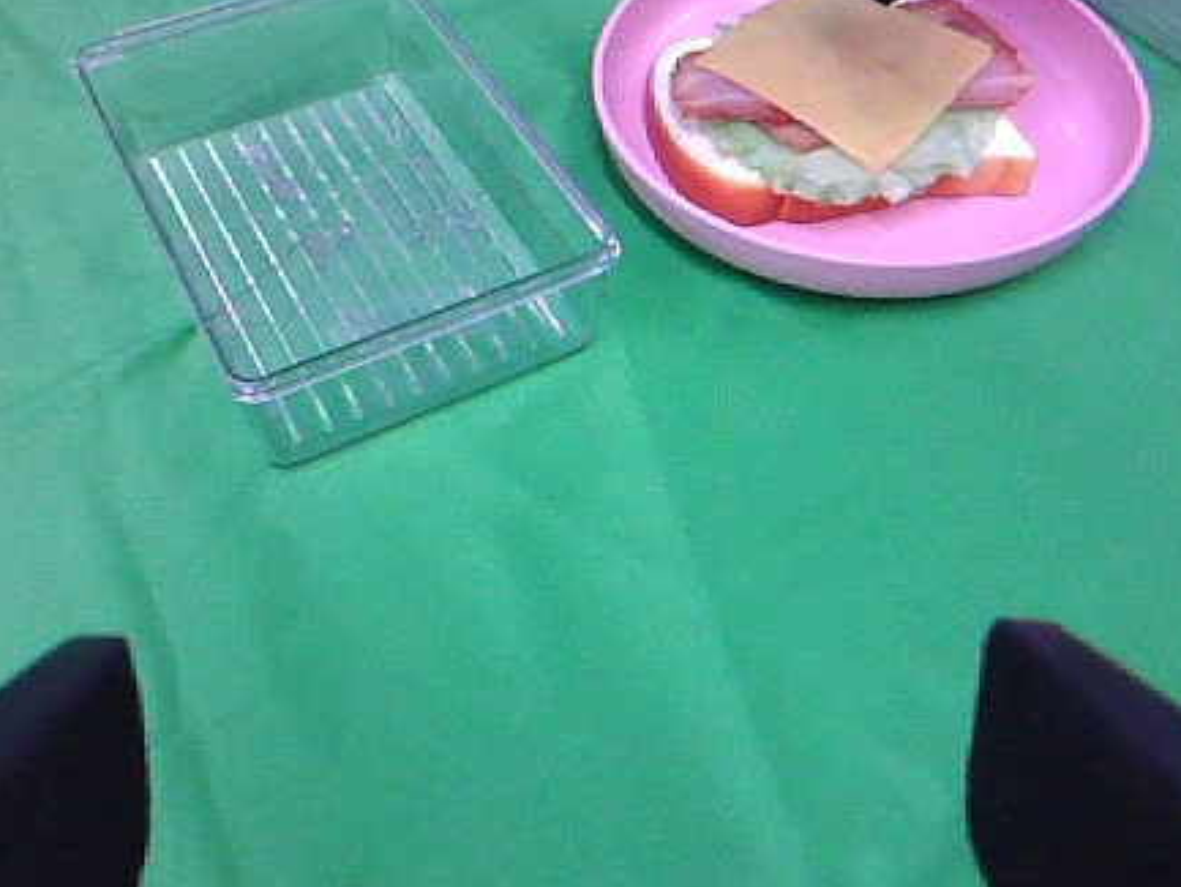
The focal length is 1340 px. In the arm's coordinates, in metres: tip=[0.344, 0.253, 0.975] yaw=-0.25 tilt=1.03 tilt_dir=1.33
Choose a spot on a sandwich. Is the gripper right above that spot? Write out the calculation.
Sandwich: at (841, 102)
Going straight down, the gripper lands: below the image
Offset right in the image ≈ 0.108 m
Offset up in the image ≈ 0.336 m
Image right, in the arm's axes = (cos(yaw), sin(yaw)) = (cos(-0.25), sin(-0.25)) = (0.969, -0.247)
Image up, in the arm's axes = (-sin(yaw), cos(yaw)) = (0.247, 0.969)
Move = offset right · image right + offset up · image up = 0.108 · (0.969, -0.247) + 0.336 · (0.247, 0.969) = (0.188, 0.299) m
New position = tip + move = (0.344, 0.253) + (0.188, 0.299) = (0.532, 0.552) m
Distance to move = √(0.188² + 0.299²) = 0.353 m
Lined up (within 0.02 m)? 0.353 ≥ 0.02, so no
